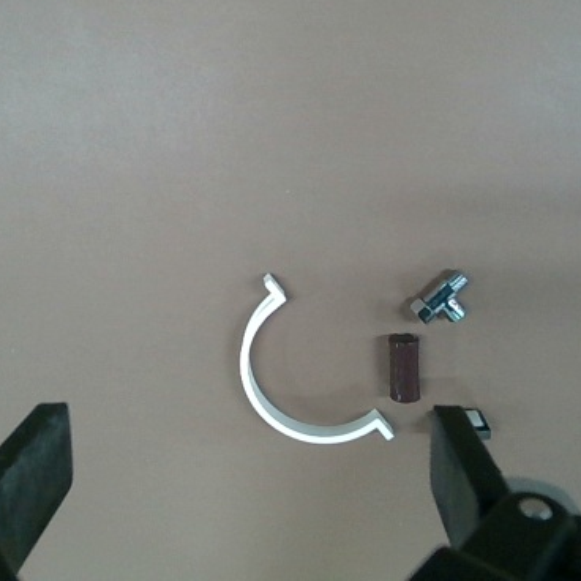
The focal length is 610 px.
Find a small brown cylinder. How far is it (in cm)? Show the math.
Pixel: (404, 382)
Edge pixels: (402, 333), (405, 401)
Size in pixels = sqrt((405 - 402)^2 + (401 - 333)^2) = 68 px
Real size ≈ 6.6 cm
Depth = focal length * real size / size in pixels = 610 * 6.6 / 68 = 59.2 cm
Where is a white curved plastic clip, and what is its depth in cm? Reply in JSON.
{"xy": [318, 434], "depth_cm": 59.9}
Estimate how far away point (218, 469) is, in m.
0.62
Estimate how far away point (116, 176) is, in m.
0.59
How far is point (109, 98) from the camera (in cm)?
57.9
